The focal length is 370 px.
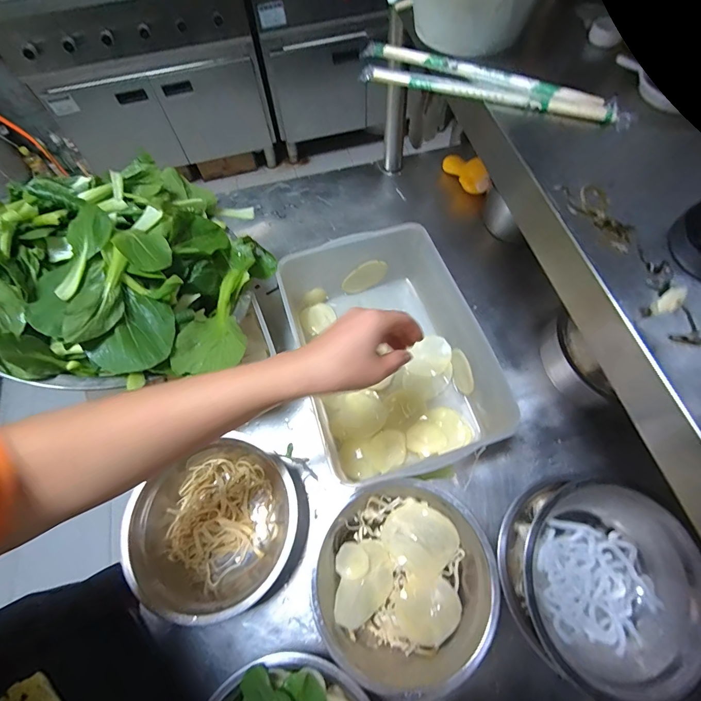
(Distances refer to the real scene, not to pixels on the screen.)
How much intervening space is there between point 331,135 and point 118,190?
151.4cm

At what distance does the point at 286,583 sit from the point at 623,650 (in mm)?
357

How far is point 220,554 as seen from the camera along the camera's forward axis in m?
0.44

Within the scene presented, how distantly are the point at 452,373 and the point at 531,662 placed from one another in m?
0.33

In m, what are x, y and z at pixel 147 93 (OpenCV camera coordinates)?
(-0.775, -0.981, 1.392)

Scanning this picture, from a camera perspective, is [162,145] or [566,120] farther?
[162,145]

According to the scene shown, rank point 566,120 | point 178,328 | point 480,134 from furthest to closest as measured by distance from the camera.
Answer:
point 480,134 → point 178,328 → point 566,120

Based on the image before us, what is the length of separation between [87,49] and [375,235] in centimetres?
140.9

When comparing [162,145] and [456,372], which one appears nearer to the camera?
[456,372]

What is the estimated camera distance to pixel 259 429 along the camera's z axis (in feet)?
1.69

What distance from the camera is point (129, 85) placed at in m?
1.37

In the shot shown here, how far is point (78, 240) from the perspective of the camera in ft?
1.25

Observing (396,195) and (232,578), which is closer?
(232,578)

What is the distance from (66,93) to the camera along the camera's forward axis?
1328 mm

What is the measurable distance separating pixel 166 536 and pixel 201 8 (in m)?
1.47

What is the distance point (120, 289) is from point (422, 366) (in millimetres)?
390

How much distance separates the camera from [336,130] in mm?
1683

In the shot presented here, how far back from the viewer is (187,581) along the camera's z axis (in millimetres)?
437

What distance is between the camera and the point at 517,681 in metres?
0.39

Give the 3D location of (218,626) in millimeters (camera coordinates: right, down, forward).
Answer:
(-150, 314, 416)

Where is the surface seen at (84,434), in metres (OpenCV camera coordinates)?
(-0.181, 0.057, 0.249)

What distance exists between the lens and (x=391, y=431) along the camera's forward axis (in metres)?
0.48

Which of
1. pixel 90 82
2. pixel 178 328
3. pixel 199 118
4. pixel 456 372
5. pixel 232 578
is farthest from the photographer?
pixel 199 118
